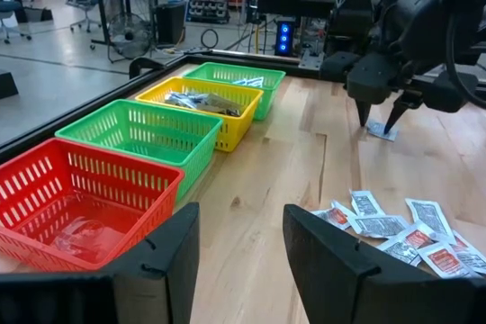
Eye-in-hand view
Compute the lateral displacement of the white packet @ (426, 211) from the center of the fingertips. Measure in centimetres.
Right by 21.7 cm
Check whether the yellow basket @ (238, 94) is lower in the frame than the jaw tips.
No
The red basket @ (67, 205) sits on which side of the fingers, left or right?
Left
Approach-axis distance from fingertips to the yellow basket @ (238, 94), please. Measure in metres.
0.396 m
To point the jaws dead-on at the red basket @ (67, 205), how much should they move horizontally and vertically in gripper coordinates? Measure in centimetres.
Left by 17.1 cm, down by 9.1 cm
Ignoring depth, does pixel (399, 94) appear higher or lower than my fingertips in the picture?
Higher
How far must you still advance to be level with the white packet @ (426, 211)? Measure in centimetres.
18.4 cm
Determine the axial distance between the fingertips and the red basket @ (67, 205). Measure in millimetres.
179 mm
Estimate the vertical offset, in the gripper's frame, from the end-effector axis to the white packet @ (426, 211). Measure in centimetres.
Down by 10.0 cm
